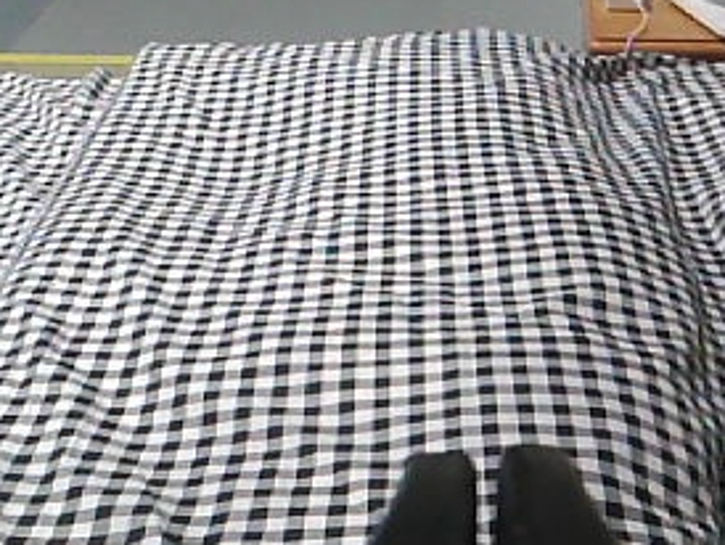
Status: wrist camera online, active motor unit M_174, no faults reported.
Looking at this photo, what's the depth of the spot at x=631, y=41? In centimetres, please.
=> approximately 166.2 centimeters
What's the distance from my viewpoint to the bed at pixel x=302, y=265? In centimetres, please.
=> approximately 97.4 centimeters
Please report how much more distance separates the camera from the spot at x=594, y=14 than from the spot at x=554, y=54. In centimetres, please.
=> approximately 38.7 centimeters
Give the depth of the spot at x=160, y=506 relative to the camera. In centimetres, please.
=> approximately 72.8 centimeters
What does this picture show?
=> A rumpled black-and-white checked cloth spreads across most of the view, with two dark gripper fingers at the bottom and part of a brown wooden surface in the top right corner.
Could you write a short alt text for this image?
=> Gripper fingers over black-and-white checked fabric
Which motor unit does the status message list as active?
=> M_174
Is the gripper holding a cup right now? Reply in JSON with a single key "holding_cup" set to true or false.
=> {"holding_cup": false}
